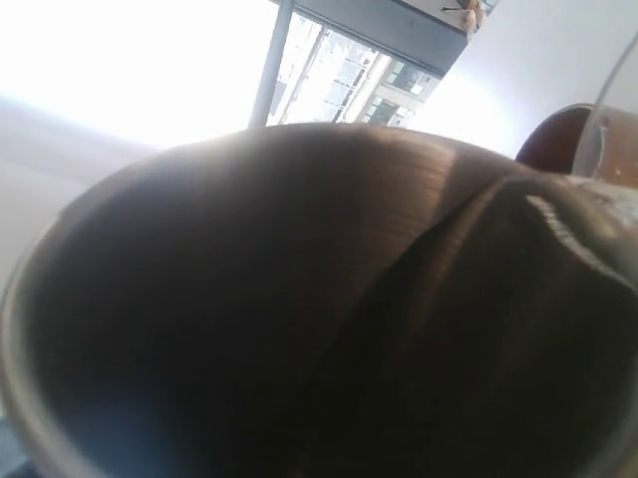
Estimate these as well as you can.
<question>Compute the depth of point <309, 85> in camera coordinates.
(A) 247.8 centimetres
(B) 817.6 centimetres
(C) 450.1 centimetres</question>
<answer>A</answer>
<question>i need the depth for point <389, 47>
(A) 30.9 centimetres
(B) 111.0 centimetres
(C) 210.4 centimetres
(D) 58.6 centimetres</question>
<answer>C</answer>
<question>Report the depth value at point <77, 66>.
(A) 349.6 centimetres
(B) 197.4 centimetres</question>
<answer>B</answer>
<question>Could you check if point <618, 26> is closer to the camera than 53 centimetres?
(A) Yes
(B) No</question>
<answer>A</answer>
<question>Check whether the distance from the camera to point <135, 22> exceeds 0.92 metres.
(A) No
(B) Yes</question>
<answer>B</answer>
